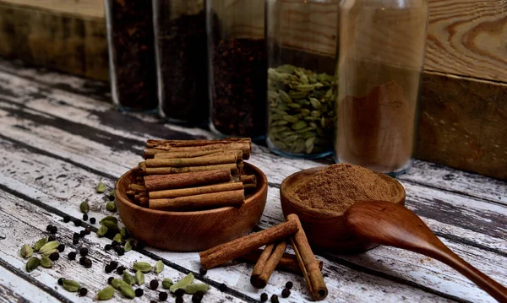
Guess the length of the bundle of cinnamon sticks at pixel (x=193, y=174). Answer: around 3.8 in
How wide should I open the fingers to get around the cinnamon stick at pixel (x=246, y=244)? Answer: around 0.5 in
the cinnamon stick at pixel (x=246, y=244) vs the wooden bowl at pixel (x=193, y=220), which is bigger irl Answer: the wooden bowl
